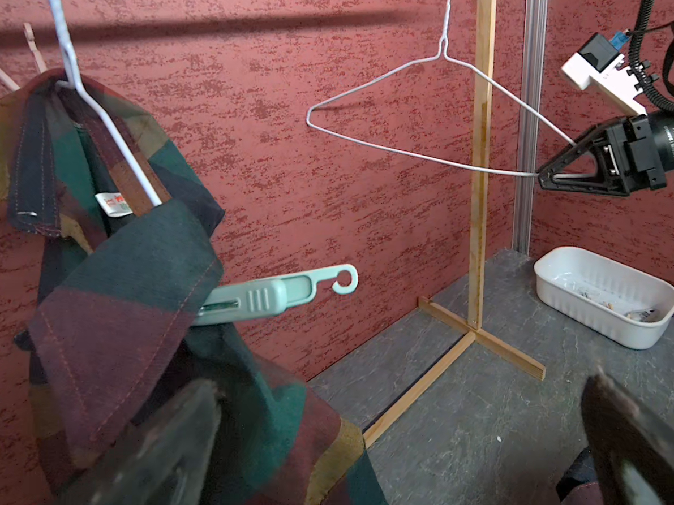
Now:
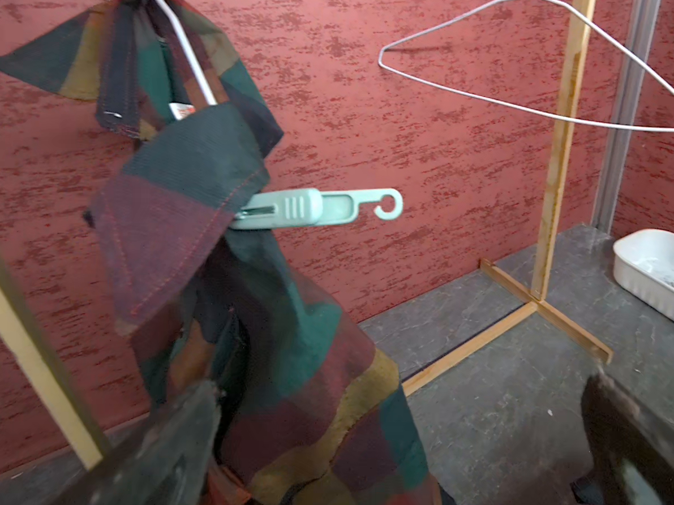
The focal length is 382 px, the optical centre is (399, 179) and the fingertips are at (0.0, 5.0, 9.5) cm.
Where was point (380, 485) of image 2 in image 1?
out of view
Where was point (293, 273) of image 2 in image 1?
[257, 360]
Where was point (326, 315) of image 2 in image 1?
[293, 396]
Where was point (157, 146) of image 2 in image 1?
[105, 256]
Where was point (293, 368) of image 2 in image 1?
[264, 458]
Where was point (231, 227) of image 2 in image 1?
[191, 326]
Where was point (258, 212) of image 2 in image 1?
[218, 307]
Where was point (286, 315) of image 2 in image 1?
[253, 406]
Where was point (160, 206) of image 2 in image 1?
[112, 318]
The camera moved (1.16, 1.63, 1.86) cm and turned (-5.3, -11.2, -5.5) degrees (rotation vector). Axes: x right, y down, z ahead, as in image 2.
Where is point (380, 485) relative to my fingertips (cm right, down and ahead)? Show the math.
In image 1: out of view, so can't triangulate
Depth by eye: about 25.8 cm
Right of the camera: about -1.3 cm
Down from the camera: about 19.4 cm
From the fingertips = (right, down, depth) - fingertips = (-1.3, 19.4, 25.8) - (0.0, 5.0, 9.5) = (-1.3, 14.4, 16.3) cm
Between the fingers? no
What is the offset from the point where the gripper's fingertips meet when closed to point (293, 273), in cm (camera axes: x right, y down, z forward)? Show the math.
In image 1: (257, 360)
Lens distortion: small
Without the rotation = (257, 360) rotated by (5.3, 11.2, 5.5) degrees = (327, 301)
Parallax in x = 327 - 293 = 34 px
Pixels from centre = 327 - 399 = -72 px
Depth = (focal length * move right - pixels from centre * move ahead) / parallax = (382 * 1.16 - (-72) * 1.86) / 34 = (443.12 - (-133.92)) / 34 = 577.04 / 34 = 17.0 cm
Right of the camera: about -4.7 cm
Down from the camera: about 3.9 cm
From the fingertips = (right, down, depth) - fingertips = (-4.7, 3.9, 17.0) - (0.0, 5.0, 9.5) = (-4.7, -1.1, 7.5) cm
Between the fingers? no
